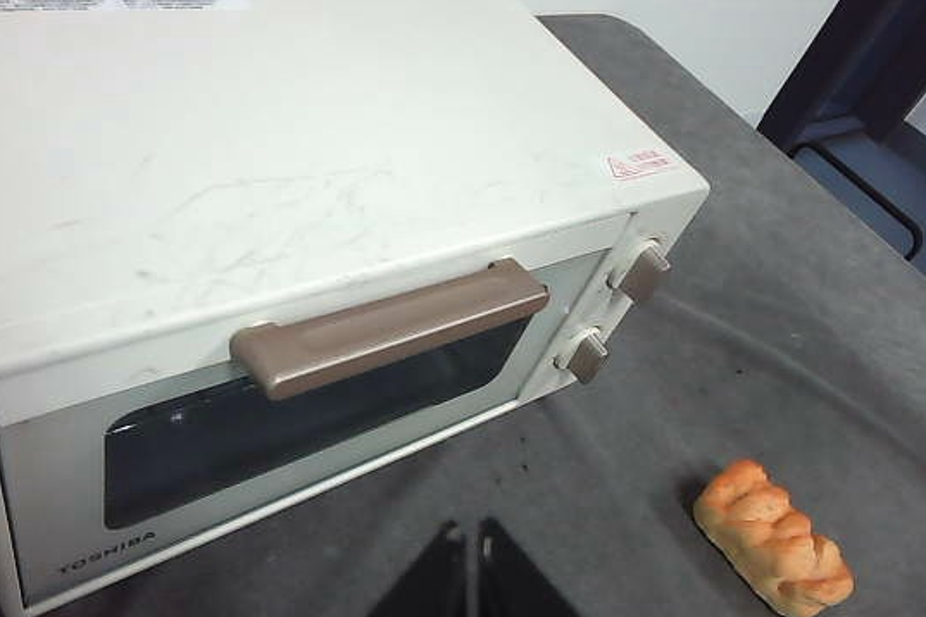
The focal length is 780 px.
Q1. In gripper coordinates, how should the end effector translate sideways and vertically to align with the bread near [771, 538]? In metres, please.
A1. right 0.189m and down 0.214m

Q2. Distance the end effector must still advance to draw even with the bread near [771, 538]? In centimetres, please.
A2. 32.4cm

